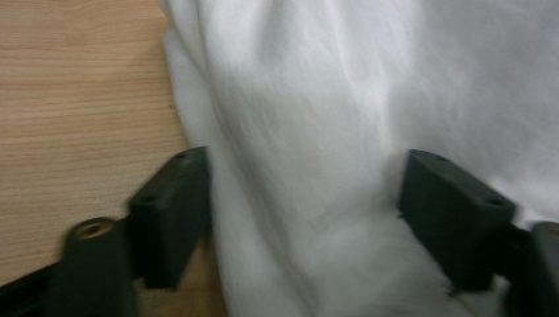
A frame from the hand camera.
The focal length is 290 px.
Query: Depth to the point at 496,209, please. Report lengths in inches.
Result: Estimated at 2.5 inches.
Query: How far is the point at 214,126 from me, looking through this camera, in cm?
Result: 9.9 centimeters.
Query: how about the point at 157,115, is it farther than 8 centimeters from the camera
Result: yes
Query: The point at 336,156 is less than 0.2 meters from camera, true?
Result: yes
